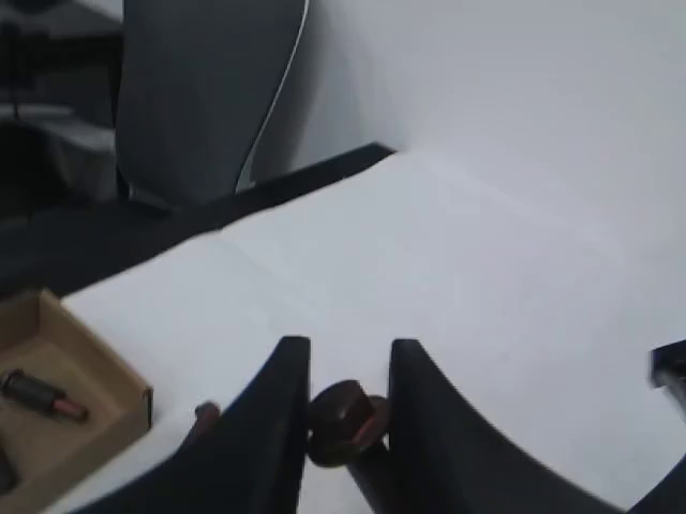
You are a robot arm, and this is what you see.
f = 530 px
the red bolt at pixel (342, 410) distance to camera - 0.113 meters.
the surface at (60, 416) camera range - 0.400 meters.
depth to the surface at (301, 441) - 0.103 meters.
